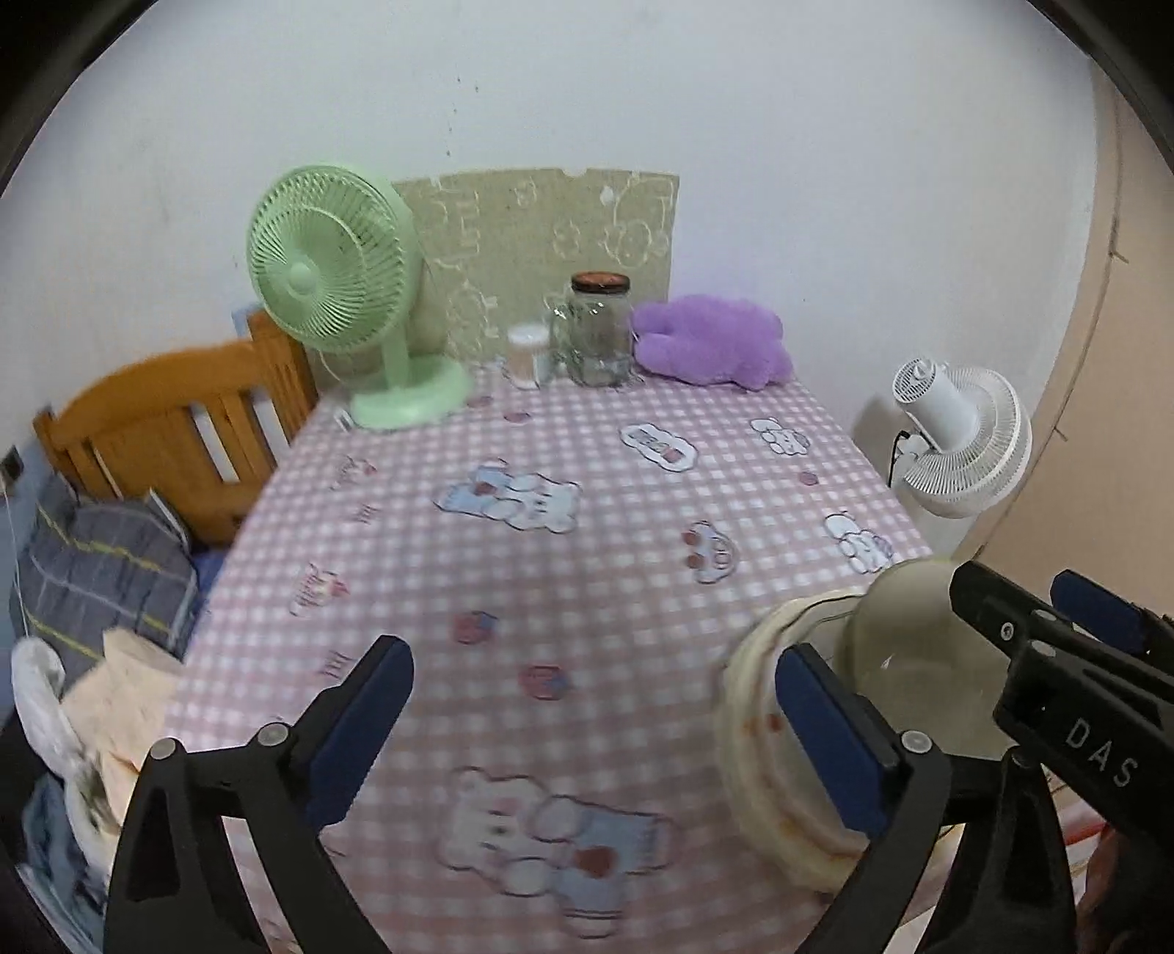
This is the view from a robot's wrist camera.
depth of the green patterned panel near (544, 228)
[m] 0.508
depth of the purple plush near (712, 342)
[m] 0.547
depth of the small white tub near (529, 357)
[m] 0.528
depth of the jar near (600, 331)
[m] 0.513
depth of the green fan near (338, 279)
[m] 0.326
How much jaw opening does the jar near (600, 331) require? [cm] 10.0
